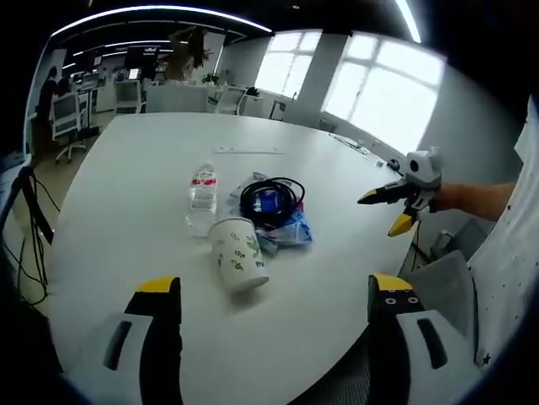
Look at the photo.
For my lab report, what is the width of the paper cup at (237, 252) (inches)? about 2.3 inches
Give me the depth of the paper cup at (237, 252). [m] about 0.195 meters
